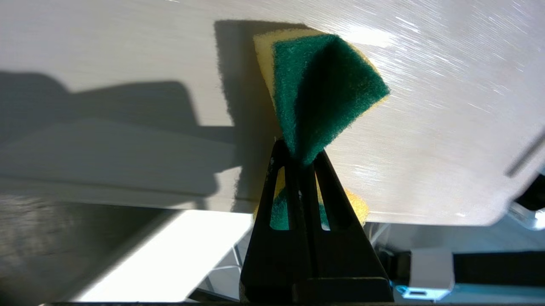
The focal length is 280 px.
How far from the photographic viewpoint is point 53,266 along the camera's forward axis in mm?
214

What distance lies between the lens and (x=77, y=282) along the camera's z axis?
0.659 ft
